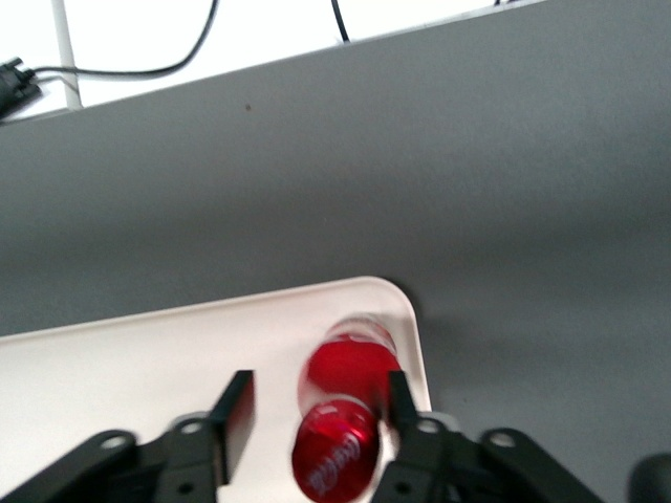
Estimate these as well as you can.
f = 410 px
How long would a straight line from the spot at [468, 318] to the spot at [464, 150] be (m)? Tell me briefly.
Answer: About 0.126 meters.
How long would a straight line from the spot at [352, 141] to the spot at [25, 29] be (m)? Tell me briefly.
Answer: About 0.298 meters.
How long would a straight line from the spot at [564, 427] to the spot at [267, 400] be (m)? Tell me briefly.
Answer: About 0.215 meters.
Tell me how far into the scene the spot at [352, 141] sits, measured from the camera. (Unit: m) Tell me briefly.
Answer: 0.311 meters from the camera.
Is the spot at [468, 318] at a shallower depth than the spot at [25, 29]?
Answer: yes
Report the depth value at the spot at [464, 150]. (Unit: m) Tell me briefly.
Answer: The depth is 0.304 meters.
